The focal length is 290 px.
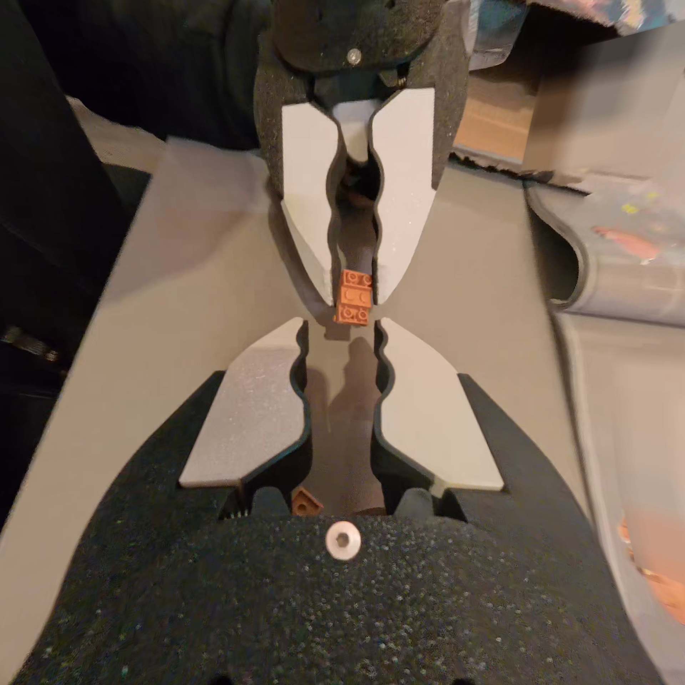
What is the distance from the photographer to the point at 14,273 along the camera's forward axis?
15.8 centimetres

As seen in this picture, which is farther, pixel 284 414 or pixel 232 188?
pixel 232 188

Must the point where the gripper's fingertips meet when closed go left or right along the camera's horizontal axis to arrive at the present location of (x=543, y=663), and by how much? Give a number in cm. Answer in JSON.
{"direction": "right", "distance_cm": 2.7}

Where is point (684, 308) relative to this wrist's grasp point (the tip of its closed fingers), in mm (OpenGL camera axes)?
(218, 12, -39)

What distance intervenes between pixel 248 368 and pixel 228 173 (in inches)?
8.58

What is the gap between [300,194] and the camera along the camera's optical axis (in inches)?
5.31

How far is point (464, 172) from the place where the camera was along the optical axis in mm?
260

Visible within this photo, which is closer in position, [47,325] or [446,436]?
[446,436]

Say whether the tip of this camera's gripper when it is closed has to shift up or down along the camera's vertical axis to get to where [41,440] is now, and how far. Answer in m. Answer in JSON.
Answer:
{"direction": "down", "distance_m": 0.067}

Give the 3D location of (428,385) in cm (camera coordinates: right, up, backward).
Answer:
(2.7, -1.3, -9.0)

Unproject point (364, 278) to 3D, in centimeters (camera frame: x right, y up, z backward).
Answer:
(1.1, 3.1, -13.8)

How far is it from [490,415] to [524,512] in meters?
0.026

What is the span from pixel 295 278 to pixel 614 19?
32.5 centimetres

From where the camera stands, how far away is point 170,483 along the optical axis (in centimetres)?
6.1

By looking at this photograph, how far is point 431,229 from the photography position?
9.13 inches

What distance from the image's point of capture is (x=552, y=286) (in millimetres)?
218

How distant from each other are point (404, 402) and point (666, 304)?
21.7 cm

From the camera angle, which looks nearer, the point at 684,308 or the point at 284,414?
the point at 284,414

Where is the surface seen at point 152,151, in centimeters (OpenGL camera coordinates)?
(-87.5, 88.1, -132.6)

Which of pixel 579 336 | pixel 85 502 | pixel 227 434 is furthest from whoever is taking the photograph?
pixel 579 336

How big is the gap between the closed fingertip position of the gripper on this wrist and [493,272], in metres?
0.145

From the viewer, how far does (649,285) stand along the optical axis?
180mm

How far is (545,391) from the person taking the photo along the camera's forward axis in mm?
186

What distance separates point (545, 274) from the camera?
0.729 ft

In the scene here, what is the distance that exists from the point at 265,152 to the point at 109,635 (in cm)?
16.1

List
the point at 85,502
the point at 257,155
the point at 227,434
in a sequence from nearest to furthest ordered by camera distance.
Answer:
the point at 227,434
the point at 85,502
the point at 257,155

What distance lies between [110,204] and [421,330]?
262mm
